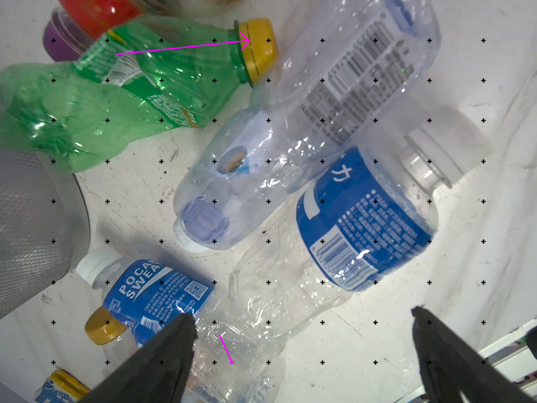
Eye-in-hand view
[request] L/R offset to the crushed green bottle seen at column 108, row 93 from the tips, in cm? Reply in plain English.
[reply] Probably 10.5 cm to the left.
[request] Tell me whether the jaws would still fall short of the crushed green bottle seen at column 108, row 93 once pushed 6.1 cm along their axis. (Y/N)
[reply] Y
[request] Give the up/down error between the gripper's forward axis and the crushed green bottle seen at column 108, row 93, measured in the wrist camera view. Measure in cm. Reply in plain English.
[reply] Go 7.2 cm up.
